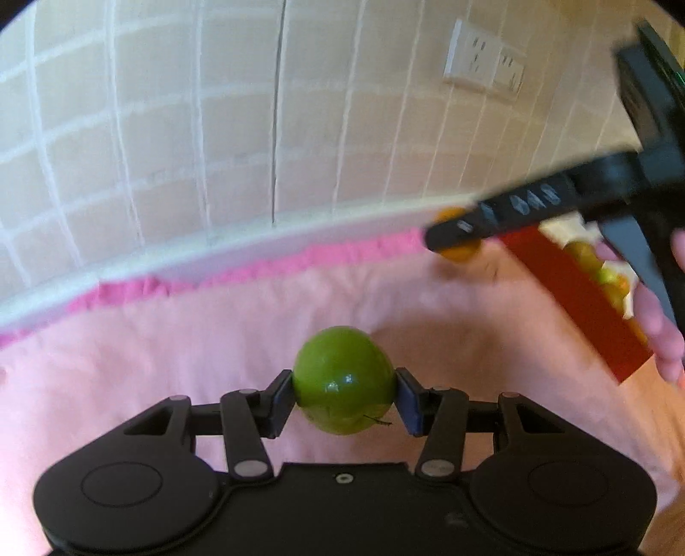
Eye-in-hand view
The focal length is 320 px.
> Looking at this photo, what's the depth of the green fruit @ (343,378)? A rough figure will do.
0.13 m
